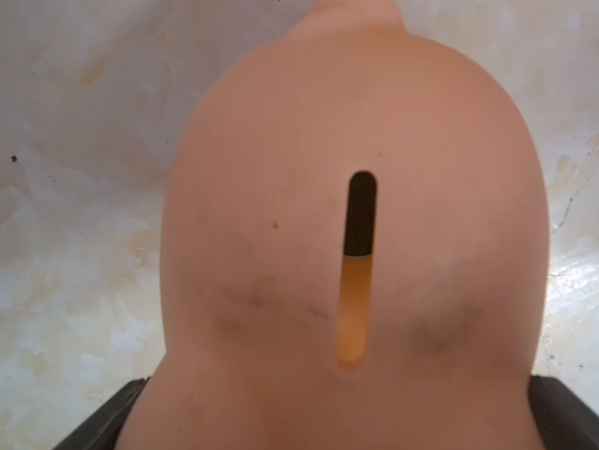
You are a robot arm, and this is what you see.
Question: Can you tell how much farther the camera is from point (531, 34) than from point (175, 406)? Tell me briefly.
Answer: From the camera, point (531, 34) is more distant than point (175, 406) by 0.069 meters.

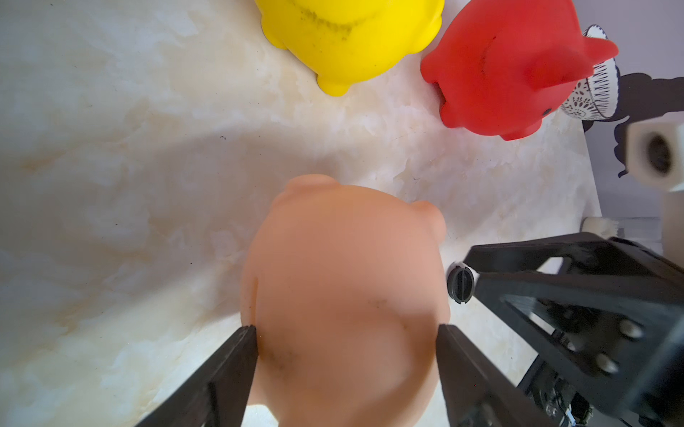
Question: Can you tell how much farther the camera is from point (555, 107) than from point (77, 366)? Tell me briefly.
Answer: From the camera, point (555, 107) is more distant than point (77, 366) by 0.067 meters.

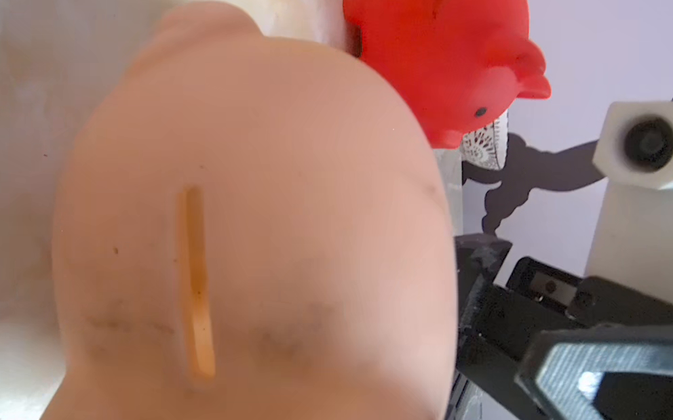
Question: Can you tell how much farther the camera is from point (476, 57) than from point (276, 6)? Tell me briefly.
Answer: From the camera, point (476, 57) is more distant than point (276, 6) by 0.043 meters.

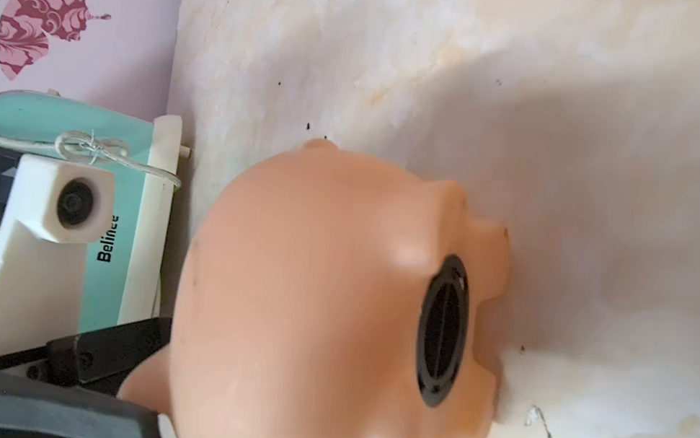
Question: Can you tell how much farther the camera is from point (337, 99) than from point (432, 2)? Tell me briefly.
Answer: From the camera, point (337, 99) is more distant than point (432, 2) by 0.061 meters.

